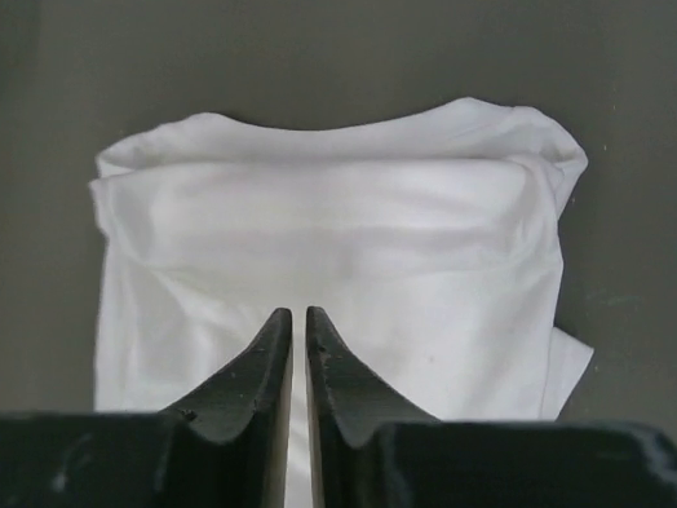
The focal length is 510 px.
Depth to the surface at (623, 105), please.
23.4 centimeters.
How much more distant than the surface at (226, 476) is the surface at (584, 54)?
Just about 19.1 centimeters.
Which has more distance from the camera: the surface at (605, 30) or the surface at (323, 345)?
Farther: the surface at (605, 30)
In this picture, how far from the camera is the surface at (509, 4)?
Roughly 23.9 centimeters.
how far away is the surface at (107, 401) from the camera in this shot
The camera is 25.6 centimeters from the surface at (107, 401).
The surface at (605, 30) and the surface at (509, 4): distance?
I get 4.4 centimeters.
